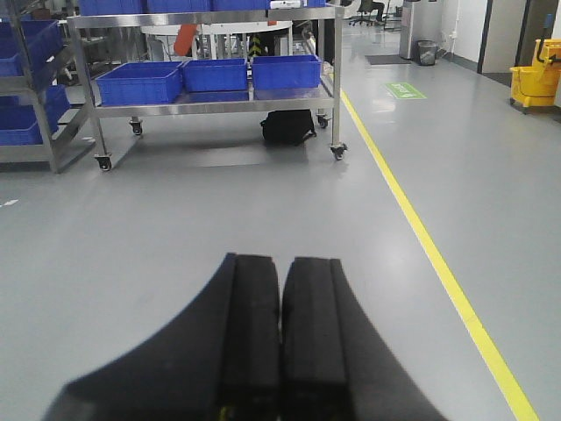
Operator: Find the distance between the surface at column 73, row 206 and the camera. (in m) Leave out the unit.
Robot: 2.217
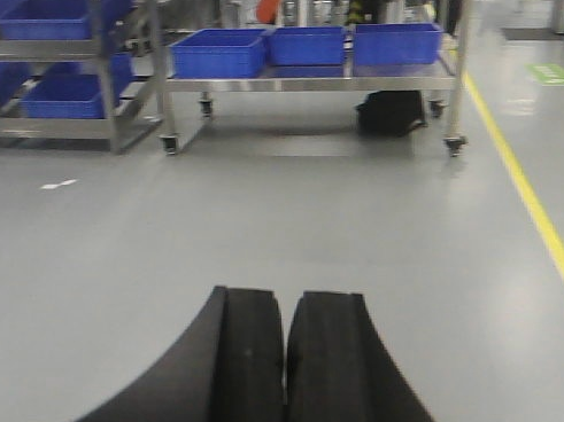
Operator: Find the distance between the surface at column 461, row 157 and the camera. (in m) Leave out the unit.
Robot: 2.687
